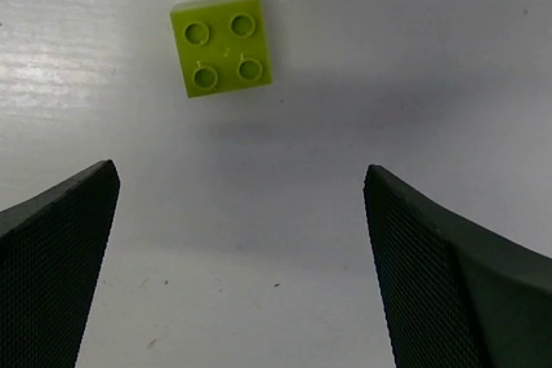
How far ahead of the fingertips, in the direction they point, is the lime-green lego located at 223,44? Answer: Approximately 49 mm.
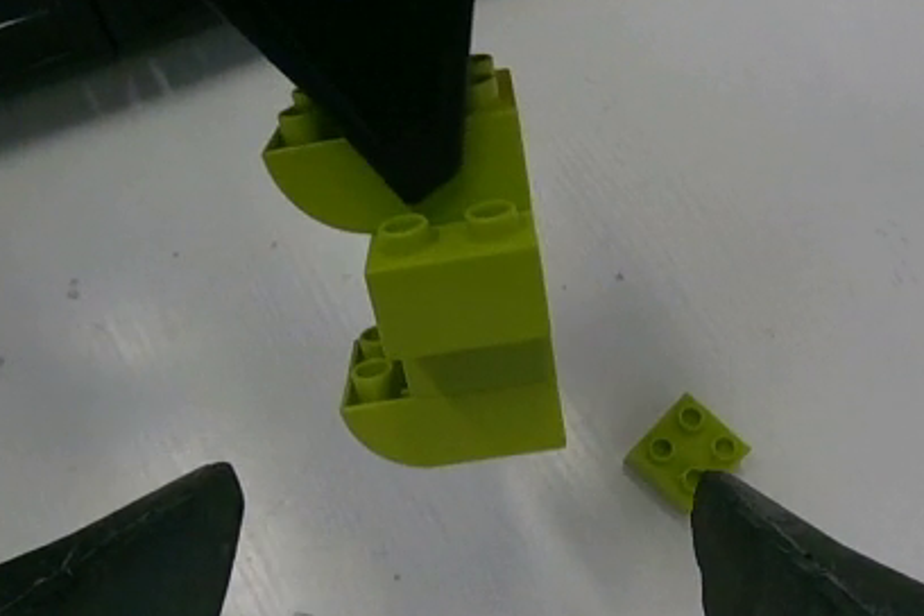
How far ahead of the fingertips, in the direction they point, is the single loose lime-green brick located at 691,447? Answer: Approximately 107 mm.
